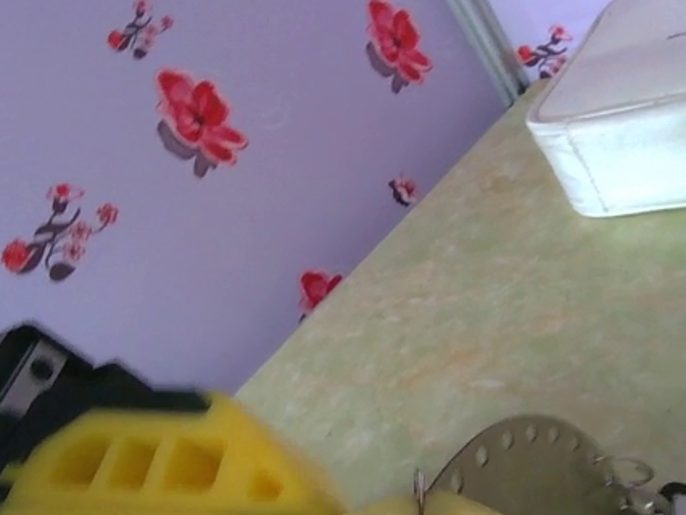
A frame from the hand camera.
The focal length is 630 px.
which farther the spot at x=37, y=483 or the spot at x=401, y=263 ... The spot at x=401, y=263.
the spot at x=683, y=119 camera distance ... 15 inches.
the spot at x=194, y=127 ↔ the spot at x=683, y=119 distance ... 20 inches.
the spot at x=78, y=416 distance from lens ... 5 inches.
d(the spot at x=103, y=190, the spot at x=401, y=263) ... 13 inches.
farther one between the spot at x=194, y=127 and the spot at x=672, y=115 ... The spot at x=194, y=127.
